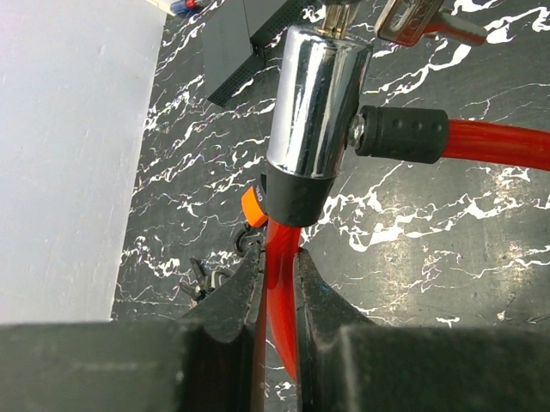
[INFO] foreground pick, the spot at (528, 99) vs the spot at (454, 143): spot at (454, 143)
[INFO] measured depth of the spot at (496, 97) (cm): 27.1
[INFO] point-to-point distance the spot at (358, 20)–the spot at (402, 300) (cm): 29.4
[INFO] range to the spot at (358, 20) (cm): 39.4
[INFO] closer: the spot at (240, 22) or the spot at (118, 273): spot at (240, 22)
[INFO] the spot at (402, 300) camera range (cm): 28.4
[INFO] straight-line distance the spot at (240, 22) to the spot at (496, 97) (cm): 37.6
